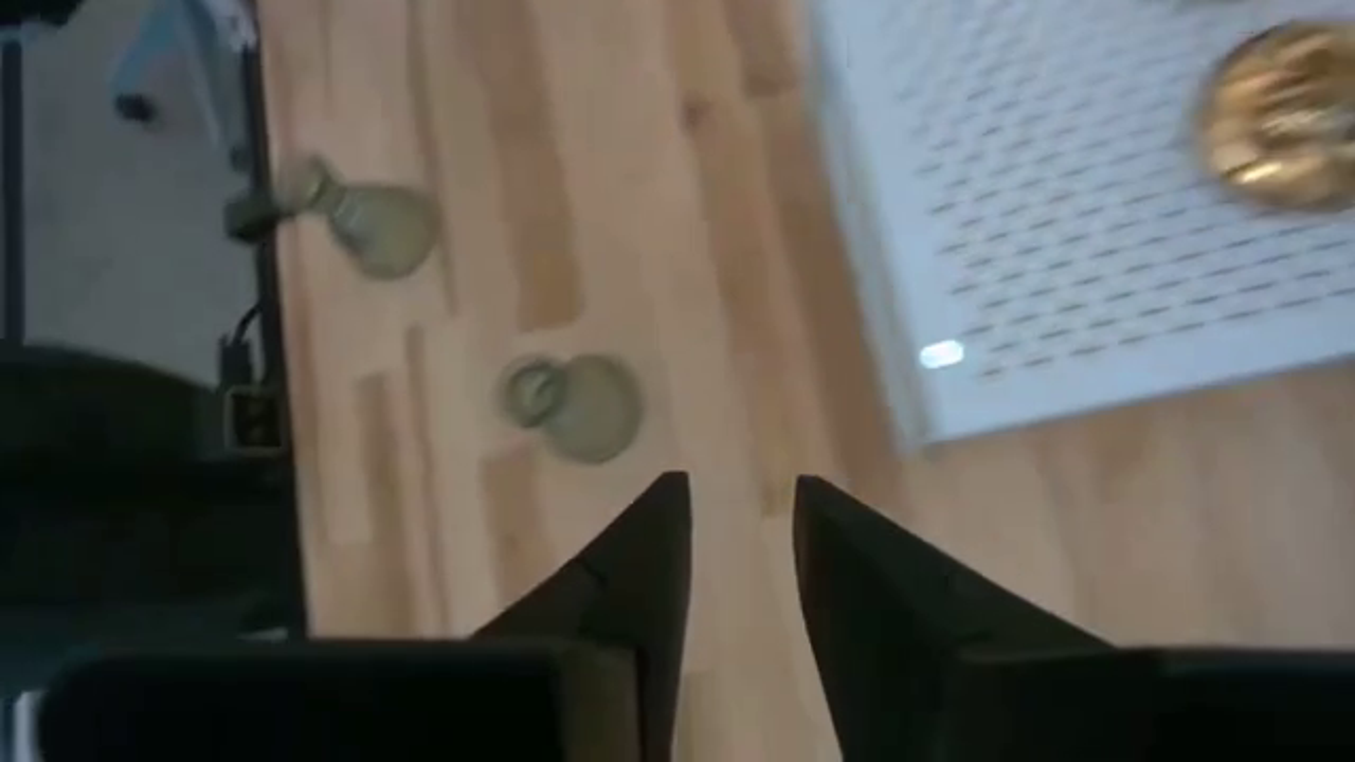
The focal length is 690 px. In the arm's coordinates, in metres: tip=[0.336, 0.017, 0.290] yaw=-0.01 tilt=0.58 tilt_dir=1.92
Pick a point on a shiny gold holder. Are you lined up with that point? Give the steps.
Shiny gold holder: at (1277, 113)
Where the gripper would land: (816, 507)
Gap right in the image ≈ 0.157 m
Gap up in the image ≈ 0.125 m
Image right, in the arm's axes = (cos(yaw), sin(yaw)) = (cos(-0.01), sin(-0.01)) = (1.000, -0.010)
Image up, in the arm's axes = (-sin(yaw), cos(yaw)) = (0.010, 1.000)
Move = gap right × image right + gap up × image up = 0.157 × (1.000, -0.010) + 0.125 × (0.010, 1.000) = (0.158, 0.123) m
Goal = tip + move = (0.336, 0.017) + (0.158, 0.123) = (0.494, 0.140) m
Length of the move = √(0.158² + 0.123²) = 0.200 m
Lined up (within 0.02 m)? 0.200 ≥ 0.02, so no
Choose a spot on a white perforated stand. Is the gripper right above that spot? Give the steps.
White perforated stand: at (1080, 284)
Where the gripper would land: (816, 507)
Gap right in the image ≈ 0.099 m
Gap up in the image ≈ 0.077 m
Image right, in the arm's axes = (cos(yaw), sin(yaw)) = (cos(-0.01), sin(-0.01)) = (1.000, -0.010)
Image up, in the arm's axes = (-sin(yaw), cos(yaw)) = (0.010, 1.000)
Move = gap right × image right + gap up × image up = 0.099 × (1.000, -0.010) + 0.077 × (0.010, 1.000) = (0.100, 0.076) m
Goal = tip + move = (0.336, 0.017) + (0.100, 0.076) = (0.436, 0.093) m
Length of the move = √(0.100² + 0.076²) = 0.126 m
Lined up (within 0.02 m)? 0.126 ≥ 0.02, so no
